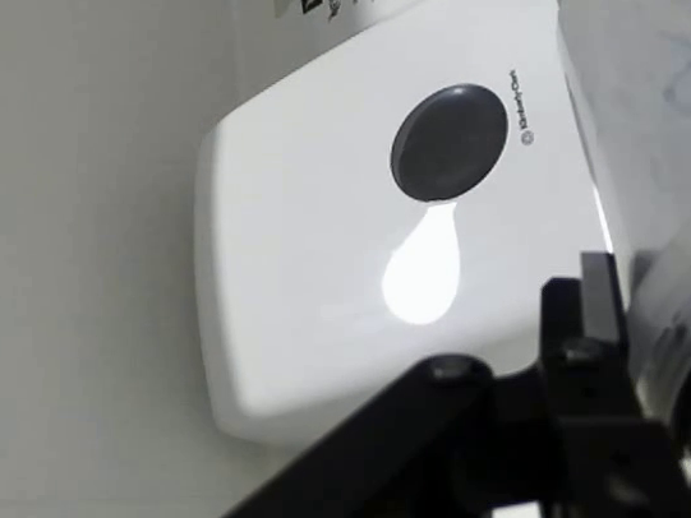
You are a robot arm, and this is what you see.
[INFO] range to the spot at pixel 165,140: 75.5 cm.
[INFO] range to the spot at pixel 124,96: 73.5 cm.
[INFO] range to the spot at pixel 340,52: 59.8 cm.
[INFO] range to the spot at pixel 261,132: 63.5 cm.
